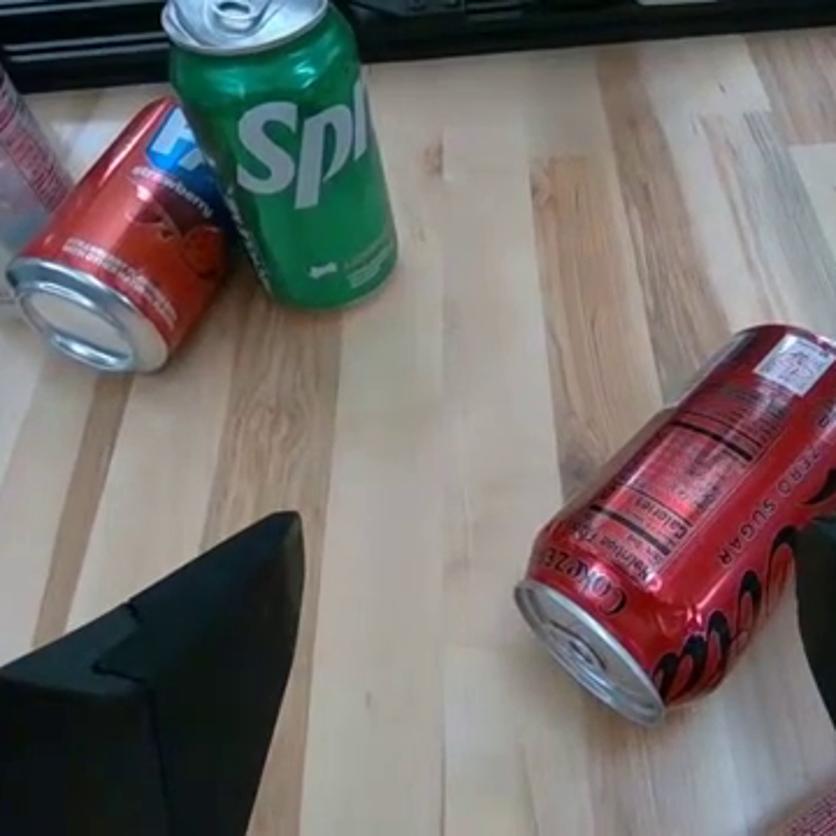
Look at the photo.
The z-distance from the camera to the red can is twenty centimetres.
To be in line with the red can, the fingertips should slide five centimetres right.
